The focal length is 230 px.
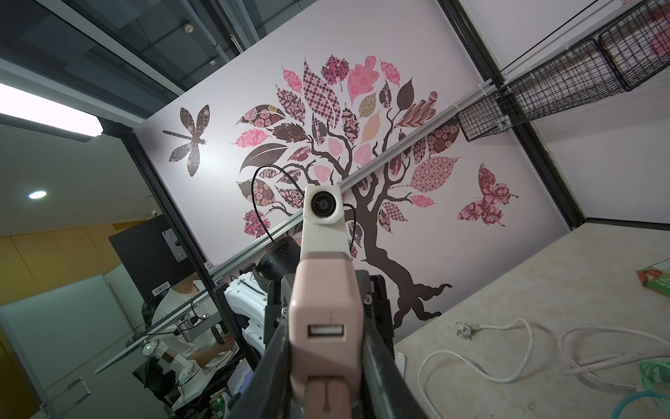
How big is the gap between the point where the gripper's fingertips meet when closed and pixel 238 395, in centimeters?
81.7

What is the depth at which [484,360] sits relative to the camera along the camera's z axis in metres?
0.47

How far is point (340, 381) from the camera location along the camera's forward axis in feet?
0.26

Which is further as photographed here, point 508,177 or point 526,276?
point 508,177

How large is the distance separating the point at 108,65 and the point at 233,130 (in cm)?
281.1

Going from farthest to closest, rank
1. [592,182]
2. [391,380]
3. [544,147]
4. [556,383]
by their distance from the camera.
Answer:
[544,147] > [592,182] > [556,383] > [391,380]

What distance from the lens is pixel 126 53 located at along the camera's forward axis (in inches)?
67.02

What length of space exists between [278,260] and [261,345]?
0.24 metres

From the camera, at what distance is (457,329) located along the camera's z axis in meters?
0.55

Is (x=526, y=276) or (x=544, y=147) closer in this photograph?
(x=526, y=276)

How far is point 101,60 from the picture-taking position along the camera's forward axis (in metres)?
2.36

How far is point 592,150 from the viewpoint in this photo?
582 millimetres

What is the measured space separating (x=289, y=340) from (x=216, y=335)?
2.945ft

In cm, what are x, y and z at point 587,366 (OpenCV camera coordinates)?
(40.4, 24.2, 36.2)

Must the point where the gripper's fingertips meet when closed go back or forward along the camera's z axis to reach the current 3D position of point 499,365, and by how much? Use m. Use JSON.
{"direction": "forward", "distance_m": 0.353}

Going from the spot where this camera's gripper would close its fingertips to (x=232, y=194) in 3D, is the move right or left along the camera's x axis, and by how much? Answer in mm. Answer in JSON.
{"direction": "left", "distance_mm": 291}

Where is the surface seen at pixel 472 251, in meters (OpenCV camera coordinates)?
(0.455, 0.151, 0.724)

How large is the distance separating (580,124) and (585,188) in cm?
17.8

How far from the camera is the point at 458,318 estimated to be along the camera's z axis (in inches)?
23.86

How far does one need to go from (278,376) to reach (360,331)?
0.093 feet

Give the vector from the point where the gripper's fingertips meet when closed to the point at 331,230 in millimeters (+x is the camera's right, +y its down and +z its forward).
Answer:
(6, -26, 105)

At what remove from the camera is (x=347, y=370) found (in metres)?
0.08

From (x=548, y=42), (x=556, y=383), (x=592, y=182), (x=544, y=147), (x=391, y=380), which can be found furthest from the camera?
(x=544, y=147)

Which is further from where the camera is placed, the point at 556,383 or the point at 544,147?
the point at 544,147

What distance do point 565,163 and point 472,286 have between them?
0.41 m

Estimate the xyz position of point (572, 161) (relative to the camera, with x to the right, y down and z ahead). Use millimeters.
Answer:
(675, -94, 638)

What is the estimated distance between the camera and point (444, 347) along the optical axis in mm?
554
